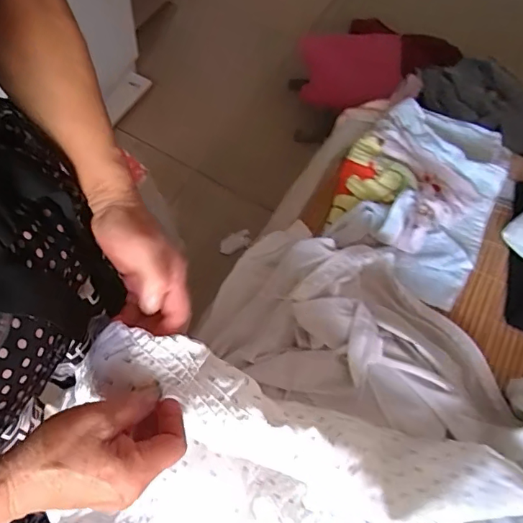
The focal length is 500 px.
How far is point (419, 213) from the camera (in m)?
0.67
